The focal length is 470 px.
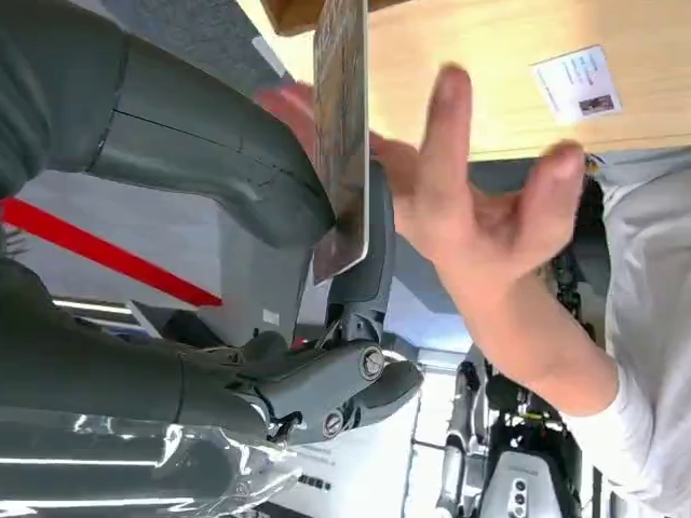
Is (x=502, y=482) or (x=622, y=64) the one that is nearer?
(x=622, y=64)

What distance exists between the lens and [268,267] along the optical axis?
3.812 ft

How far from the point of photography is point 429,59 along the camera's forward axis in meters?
0.416

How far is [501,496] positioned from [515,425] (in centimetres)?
27.0

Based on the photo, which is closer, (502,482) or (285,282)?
(285,282)

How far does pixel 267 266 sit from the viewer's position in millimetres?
1157

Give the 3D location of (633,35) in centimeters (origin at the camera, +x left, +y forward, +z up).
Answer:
(-21.4, 35.6, 16.7)

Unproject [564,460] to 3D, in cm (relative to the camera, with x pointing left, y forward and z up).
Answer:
(-75.7, 164.3, -70.1)

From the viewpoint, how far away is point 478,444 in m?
1.851

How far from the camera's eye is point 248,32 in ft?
4.704

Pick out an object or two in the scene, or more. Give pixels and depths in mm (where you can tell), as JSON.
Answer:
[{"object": "small white label", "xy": [576, 85], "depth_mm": 413}, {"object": "card", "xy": [341, 130]}]

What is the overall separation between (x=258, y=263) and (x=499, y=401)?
3.671ft

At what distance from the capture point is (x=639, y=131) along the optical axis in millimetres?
449

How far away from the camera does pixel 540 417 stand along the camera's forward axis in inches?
68.70

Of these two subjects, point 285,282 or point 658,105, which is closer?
point 658,105

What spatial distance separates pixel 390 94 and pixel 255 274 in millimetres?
724

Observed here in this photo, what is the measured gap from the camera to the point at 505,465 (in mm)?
1660

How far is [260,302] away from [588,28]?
0.901 m
